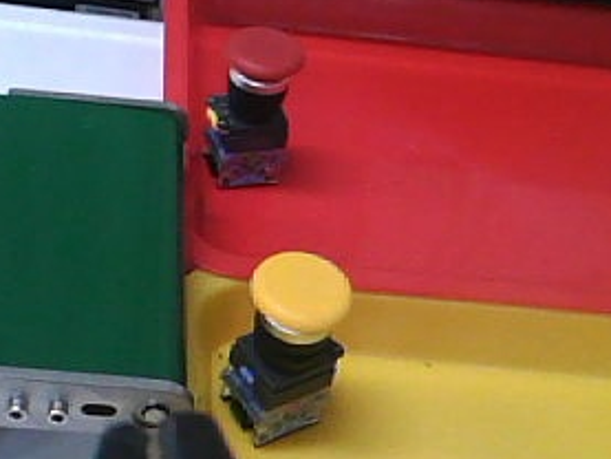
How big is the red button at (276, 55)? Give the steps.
Actual span ≈ 3.5 cm
Opposite edges: (228, 55), (303, 55)
Span in pixels = 303 − 228 = 75 px
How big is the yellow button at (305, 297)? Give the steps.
Actual span ≈ 3.7 cm
Opposite edges: (266, 258), (333, 325)
Span in pixels = √((333 − 266)² + (325 − 258)²) = 95 px
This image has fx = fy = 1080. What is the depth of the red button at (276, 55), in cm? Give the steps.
Distance = focal length × actual span / span in pixels = 1080 × 3.5 / 75 = 50.4 cm
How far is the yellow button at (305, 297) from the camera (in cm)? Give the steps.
Distance = focal length × actual span / span in pixels = 1080 × 3.7 / 95 = 42.1 cm
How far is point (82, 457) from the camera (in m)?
0.427
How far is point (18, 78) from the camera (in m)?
0.598
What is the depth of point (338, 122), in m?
0.592
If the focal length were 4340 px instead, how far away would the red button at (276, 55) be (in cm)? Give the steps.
Distance = focal length × actual span / span in pixels = 4340 × 3.5 / 75 = 202.5 cm
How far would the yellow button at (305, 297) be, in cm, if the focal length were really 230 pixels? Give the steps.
Distance = focal length × actual span / span in pixels = 230 × 3.7 / 95 = 9.0 cm
